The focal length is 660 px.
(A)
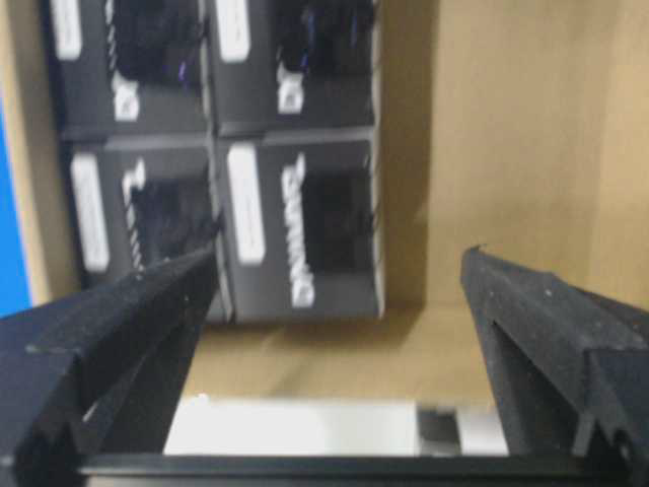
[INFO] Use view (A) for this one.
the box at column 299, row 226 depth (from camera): 203mm
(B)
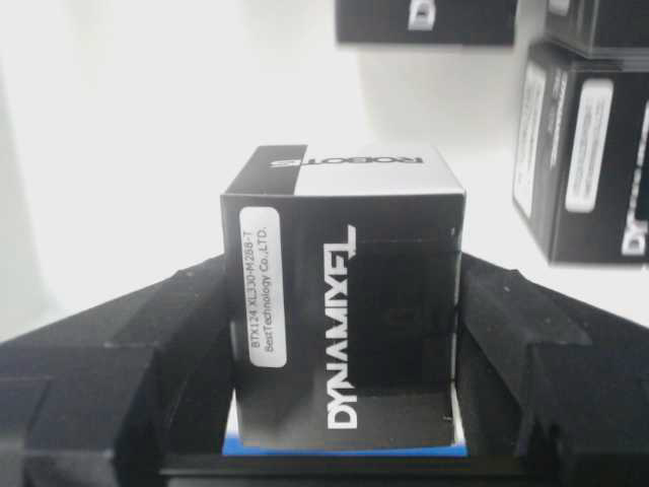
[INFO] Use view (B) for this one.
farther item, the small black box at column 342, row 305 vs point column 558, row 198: Point column 558, row 198
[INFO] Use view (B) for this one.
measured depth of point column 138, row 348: 92mm
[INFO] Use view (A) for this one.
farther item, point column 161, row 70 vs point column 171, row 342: Point column 161, row 70
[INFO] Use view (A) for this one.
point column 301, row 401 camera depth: 209mm
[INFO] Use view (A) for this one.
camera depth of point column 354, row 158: 194mm
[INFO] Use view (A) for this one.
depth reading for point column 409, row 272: 258mm
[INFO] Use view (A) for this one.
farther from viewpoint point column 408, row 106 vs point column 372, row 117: Point column 408, row 106
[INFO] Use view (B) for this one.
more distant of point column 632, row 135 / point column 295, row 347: Point column 632, row 135
